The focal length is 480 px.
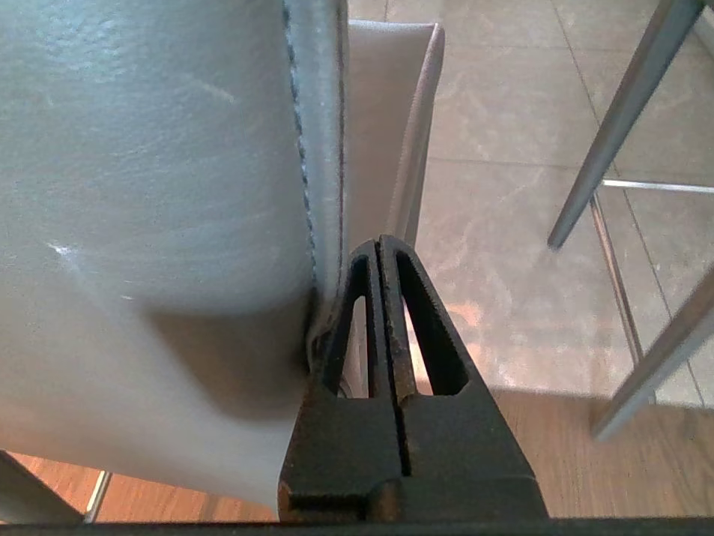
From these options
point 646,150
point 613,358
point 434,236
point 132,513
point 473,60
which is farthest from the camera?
point 473,60

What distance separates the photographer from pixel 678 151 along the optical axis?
128.1 cm

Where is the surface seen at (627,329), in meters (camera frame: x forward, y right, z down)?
(0.937, 0.519, 0.118)

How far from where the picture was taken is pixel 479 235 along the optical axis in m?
1.09

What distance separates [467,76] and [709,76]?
74.0cm

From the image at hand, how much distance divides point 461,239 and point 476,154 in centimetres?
30.6

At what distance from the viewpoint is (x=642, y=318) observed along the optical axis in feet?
3.14

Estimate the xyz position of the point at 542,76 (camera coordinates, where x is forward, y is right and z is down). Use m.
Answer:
(1.498, 0.573, -0.590)

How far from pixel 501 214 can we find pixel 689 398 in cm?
50.8

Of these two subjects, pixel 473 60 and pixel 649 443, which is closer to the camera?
pixel 649 443

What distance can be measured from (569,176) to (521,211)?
0.19 metres

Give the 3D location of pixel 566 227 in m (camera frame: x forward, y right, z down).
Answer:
(1.019, 0.439, -0.085)

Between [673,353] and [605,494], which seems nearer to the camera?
[673,353]

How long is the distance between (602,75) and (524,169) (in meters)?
0.56

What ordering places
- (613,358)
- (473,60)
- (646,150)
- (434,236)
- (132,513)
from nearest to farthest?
(132,513), (613,358), (434,236), (646,150), (473,60)

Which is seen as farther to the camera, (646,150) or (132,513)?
(646,150)

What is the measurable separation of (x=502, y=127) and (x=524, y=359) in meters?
0.71

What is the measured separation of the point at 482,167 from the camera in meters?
1.23

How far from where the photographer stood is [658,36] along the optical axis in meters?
0.70

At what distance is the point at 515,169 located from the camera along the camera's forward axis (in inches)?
48.27

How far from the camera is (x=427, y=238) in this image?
1.08 m

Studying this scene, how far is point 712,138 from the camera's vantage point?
1319 mm

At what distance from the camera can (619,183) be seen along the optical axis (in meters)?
1.18
